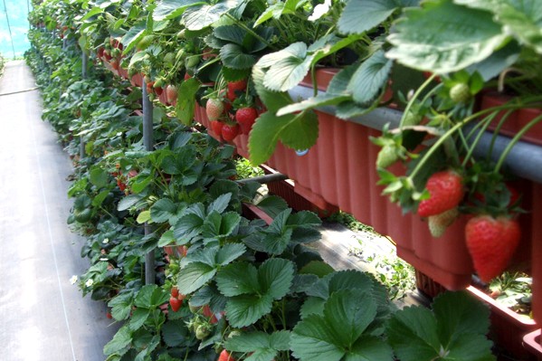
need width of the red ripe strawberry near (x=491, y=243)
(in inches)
That'd be about 1.6 in.
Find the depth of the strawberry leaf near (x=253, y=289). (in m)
1.190 m, roughly.
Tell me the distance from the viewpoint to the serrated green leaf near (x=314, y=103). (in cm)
Roughly 79.1 cm.
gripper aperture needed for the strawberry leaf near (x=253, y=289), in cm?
10.7 cm or so.
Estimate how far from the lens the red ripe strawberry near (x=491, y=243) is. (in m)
Somewhere near 0.712 m.
